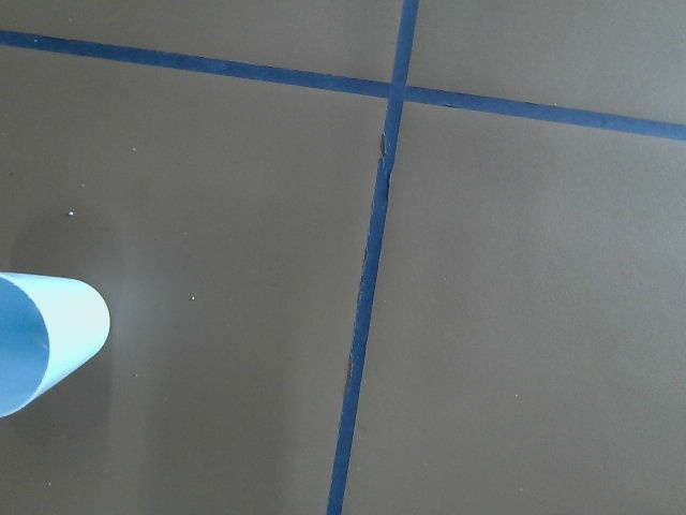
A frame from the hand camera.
How far off is the spot at (319, 391) from whoever took this picture? Tell me briefly.

Looks like 33.5 cm.

What is the true 3D distance from the spot at (44, 402) to the spot at (519, 341)? Tell me briefly.

My estimate is 32.6 cm.

What's the camera depth reading for the spot at (44, 402)? Tell me briefly.

I'd say 33.9 cm.

What's the depth to the spot at (10, 159)? Tell me briefly.

Close to 33.5 cm.

Which has more distance from the camera: the spot at (477, 135) or the spot at (40, 293)? Tell me briefly.

The spot at (477, 135) is the more distant one.

what is distance of the spot at (519, 341) to the camera
Tell me briefly.

Around 33.1 cm.

How far does the camera sit from the spot at (575, 138)? Tell me briefly.

Around 32.7 cm.

